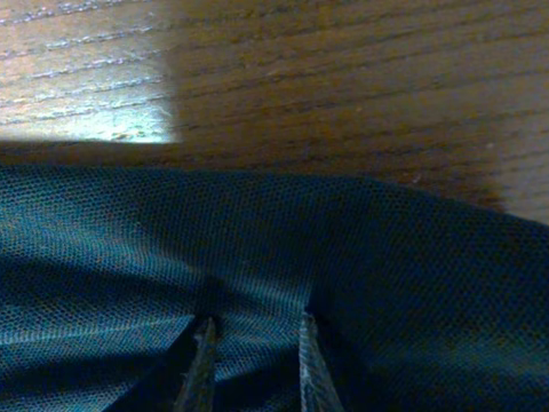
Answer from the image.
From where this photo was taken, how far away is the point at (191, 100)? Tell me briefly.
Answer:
Depth: 7.3 cm.
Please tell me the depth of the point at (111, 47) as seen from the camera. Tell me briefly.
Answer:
Its depth is about 6.8 cm.
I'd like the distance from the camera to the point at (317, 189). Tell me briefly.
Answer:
Its depth is about 7.9 cm.
